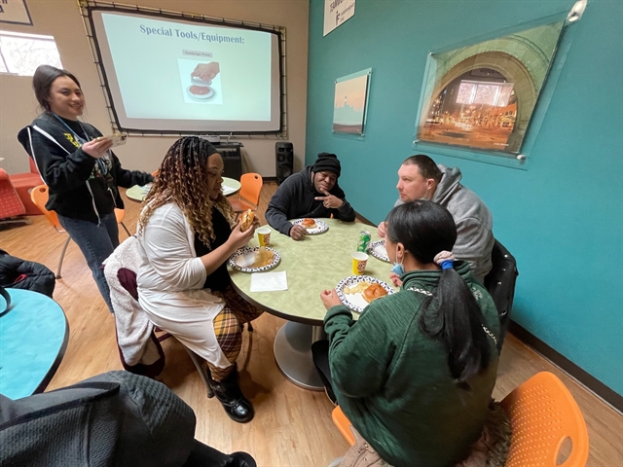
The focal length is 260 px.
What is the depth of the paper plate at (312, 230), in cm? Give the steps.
Edge pixels: (293, 224), (328, 225)
True size ~ 21.8 cm
Size in the image = sqrt((328 - 293)**2 + (225 - 224)**2) = 35 px
Distance from the camera = focal length * true size / size in the image = 260 * 21.8 / 35 = 161.9 cm
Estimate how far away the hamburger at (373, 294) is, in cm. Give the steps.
Edge pixels: (363, 297), (384, 288)
True size ~ 8.7 cm
Size in the image = sqrt((384 - 363)**2 + (297 - 288)**2) = 23 px
Distance from the camera = focal length * true size / size in the image = 260 * 8.7 / 23 = 98.3 cm
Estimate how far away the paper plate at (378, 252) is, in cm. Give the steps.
Edge pixels: (379, 240), (385, 262)
True size ~ 11.8 cm
Size in the image = sqrt((385 - 379)**2 + (262 - 240)**2) = 23 px
Distance from the camera = focal length * true size / size in the image = 260 * 11.8 / 23 = 133.4 cm
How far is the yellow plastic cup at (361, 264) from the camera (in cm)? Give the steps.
Edge pixels: (360, 251), (360, 274)
True size ~ 10.1 cm
Size in the image = 274 - 251 = 23 px
Distance from the camera = focal length * true size / size in the image = 260 * 10.1 / 23 = 114.2 cm
